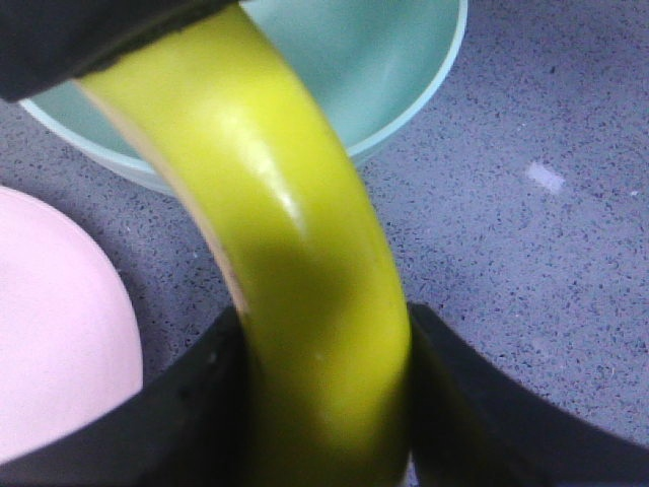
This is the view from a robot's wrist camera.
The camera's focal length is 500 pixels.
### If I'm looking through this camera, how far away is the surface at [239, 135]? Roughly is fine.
8 cm.

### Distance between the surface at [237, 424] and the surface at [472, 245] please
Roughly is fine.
21 cm.

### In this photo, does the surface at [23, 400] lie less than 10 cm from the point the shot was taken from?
No.

